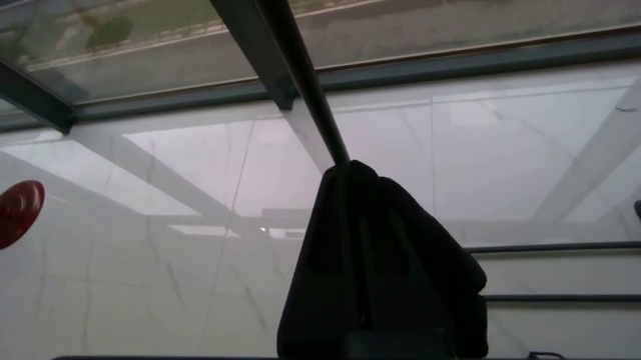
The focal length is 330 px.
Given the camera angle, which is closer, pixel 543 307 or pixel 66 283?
pixel 543 307

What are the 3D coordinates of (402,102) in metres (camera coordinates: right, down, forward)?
(0.336, -0.320, 1.316)

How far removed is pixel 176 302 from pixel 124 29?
3.676 feet

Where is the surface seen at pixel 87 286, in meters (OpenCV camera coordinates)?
(-0.990, 0.450, 1.382)

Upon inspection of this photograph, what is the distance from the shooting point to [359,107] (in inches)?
53.71

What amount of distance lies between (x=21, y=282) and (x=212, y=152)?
1.084m

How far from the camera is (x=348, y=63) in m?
1.380

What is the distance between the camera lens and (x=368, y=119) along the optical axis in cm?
132.8

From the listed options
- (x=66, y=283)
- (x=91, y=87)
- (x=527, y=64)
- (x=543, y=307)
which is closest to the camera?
(x=543, y=307)

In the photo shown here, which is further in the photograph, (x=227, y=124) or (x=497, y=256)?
(x=227, y=124)

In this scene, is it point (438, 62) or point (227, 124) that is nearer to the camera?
point (438, 62)

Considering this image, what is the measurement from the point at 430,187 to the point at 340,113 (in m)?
0.487

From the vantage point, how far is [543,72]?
119.1 cm

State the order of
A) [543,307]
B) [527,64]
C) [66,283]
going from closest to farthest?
[543,307]
[527,64]
[66,283]

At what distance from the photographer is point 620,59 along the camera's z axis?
112.1cm

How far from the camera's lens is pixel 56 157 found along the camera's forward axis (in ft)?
5.956

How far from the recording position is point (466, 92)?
125.2cm

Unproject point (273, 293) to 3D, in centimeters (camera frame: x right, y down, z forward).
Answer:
(-15.6, 39.1, 113.7)

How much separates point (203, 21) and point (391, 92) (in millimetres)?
788

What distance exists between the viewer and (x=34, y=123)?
78.90 inches

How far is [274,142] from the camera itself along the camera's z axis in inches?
55.63

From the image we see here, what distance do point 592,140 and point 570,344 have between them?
639 millimetres

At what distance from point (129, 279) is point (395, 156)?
1181mm
